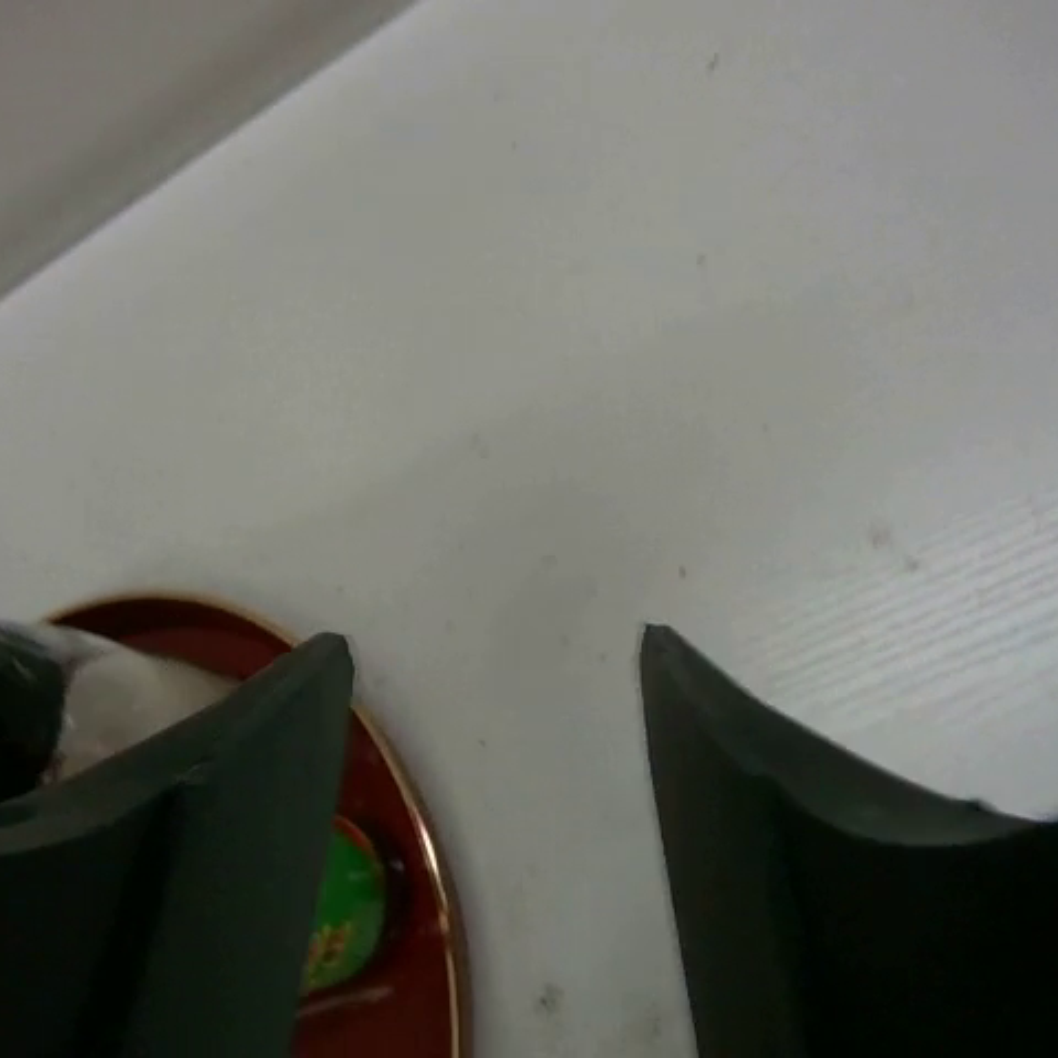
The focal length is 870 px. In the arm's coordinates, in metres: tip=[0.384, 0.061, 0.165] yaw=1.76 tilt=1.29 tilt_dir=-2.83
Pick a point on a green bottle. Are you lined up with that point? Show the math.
Green bottle: at (340, 904)
Where the gripper would land if it went straight down: (685, 755)
Gap right in the picture ~ -0.097 m
Gap up in the picture ~ -0.040 m
Picture right, in the arm's axes = (cos(yaw), sin(yaw)) = (cos(1.76), sin(1.76)) = (-0.188, 0.982)
Picture up, in the arm's axes = (-sin(yaw), cos(yaw)) = (-0.982, -0.188)
Move = gap right * picture right + gap up * picture up = -0.097 * (-0.188, 0.982) + (-0.040) * (-0.982, -0.188) = (0.058, -0.088) m
Goal = tip + move = (0.384, 0.061) + (0.058, -0.088) = (0.442, -0.027) m
Length of the move = sqrt(0.058**2 + (-0.088)**2) = 0.105 m
Lined up (within 0.02 m)? 0.105 >= 0.02, so no
